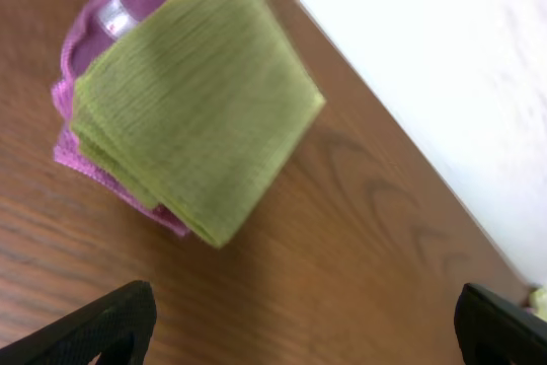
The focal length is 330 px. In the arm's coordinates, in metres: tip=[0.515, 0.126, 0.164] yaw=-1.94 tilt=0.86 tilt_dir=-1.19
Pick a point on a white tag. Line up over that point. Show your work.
White tag: at (119, 21)
Where the gripper would land: (138, 245)
Offset right in the picture ≈ -0.027 m
Offset up in the picture ≈ 0.139 m
Picture right, in the arm's axes = (cos(yaw), sin(yaw)) = (cos(-1.94), sin(-1.94)) = (-0.361, -0.933)
Picture up, in the arm's axes = (-sin(yaw), cos(yaw)) = (0.933, -0.361)
Move = offset right × picture right + offset up × picture up = -0.027 × (-0.361, -0.933) + 0.139 × (0.933, -0.361) = (0.139, -0.025) m
New position = tip + move = (0.515, 0.126) + (0.139, -0.025) = (0.654, 0.101) m
Length of the move = √(0.139² + (-0.025)²) = 0.141 m
Lined up before moving (within 0.02 m)? 0.141 ≥ 0.02, so no
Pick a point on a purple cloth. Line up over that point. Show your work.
Purple cloth: at (89, 41)
Where the gripper would land: (138, 245)
Offset right in the picture ≈ -0.038 m
Offset up in the picture ≈ 0.131 m
Picture right, in the arm's axes = (cos(yaw), sin(yaw)) = (cos(-1.94), sin(-1.94)) = (-0.361, -0.933)
Picture up, in the arm's axes = (-sin(yaw), cos(yaw)) = (0.933, -0.361)
Move = offset right × picture right + offset up × picture up = -0.038 × (-0.361, -0.933) + 0.131 × (0.933, -0.361) = (0.136, -0.012) m
New position = tip + move = (0.515, 0.126) + (0.136, -0.012) = (0.651, 0.114) m
Length of the move = √(0.136² + (-0.012)²) = 0.137 m
Lined up before moving (within 0.02 m)? 0.137 ≥ 0.02, so no
